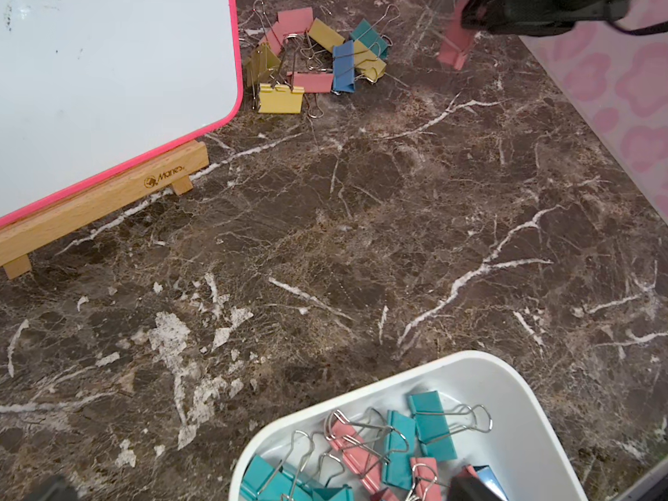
farther target (the wooden easel at column 90, row 211, pixel column 438, row 171) = pixel column 438, row 171
camera-to-pixel column 102, row 474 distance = 24.4 cm
farther from camera (pixel column 448, row 223 vs pixel column 343, row 465) = pixel column 448, row 223
pixel column 170, row 397 distance from lens = 28.2 cm
depth of pixel column 463, row 373 = 33.5 cm
